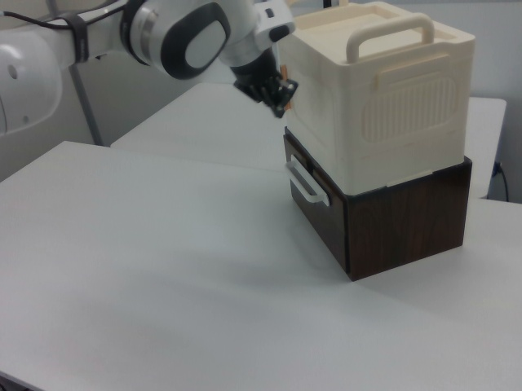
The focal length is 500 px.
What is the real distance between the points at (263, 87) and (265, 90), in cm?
0.9
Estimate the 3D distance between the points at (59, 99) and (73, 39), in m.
0.13
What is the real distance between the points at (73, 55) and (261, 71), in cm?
28.5
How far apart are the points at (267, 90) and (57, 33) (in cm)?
34.8
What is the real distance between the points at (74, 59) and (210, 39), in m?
0.19
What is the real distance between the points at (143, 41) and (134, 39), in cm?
2.0
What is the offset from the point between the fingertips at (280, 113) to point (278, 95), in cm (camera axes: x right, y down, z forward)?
-0.6, -2.5, -4.6
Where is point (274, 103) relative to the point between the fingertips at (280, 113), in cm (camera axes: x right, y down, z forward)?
-1.4, -1.1, -5.1
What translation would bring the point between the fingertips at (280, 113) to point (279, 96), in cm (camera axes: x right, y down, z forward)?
-0.5, -2.3, -4.9
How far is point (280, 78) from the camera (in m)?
0.84
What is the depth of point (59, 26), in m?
0.64
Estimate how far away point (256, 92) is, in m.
0.88
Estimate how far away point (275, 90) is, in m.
0.85
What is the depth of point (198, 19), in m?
0.65
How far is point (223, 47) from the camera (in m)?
0.74
